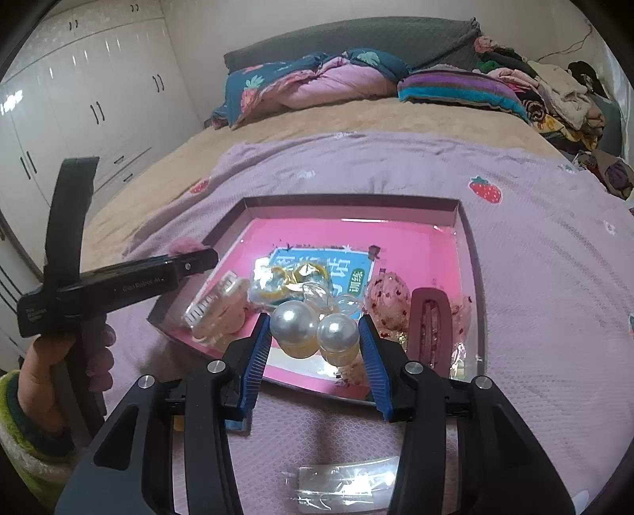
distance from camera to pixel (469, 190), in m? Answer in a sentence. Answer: From where the picture was taken, pixel (469, 190) is about 0.307 meters away.
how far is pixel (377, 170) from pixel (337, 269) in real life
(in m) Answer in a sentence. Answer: A straight line from pixel (337, 269) to pixel (377, 170) would be 0.233 meters long.
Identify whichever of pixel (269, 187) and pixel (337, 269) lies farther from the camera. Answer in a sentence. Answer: In terms of distance to the camera, between pixel (269, 187) and pixel (337, 269) the larger belongs to pixel (269, 187).
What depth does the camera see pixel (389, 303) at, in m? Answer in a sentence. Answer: The range from the camera to pixel (389, 303) is 0.178 meters.
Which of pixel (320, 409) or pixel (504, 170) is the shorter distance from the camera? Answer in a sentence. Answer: Out of pixel (320, 409) and pixel (504, 170), closest to the camera is pixel (320, 409).
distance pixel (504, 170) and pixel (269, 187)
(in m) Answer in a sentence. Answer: The segment joining pixel (504, 170) and pixel (269, 187) has a length of 0.449 meters.
